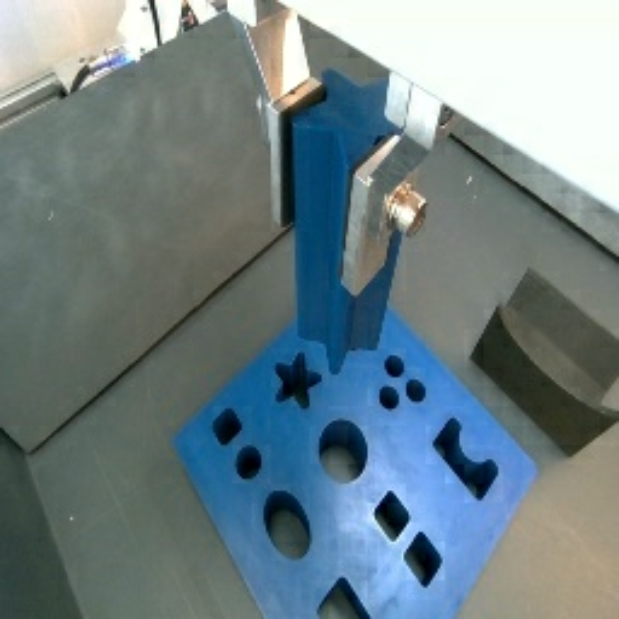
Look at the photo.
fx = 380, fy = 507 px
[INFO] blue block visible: yes
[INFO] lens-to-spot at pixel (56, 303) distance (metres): 0.379
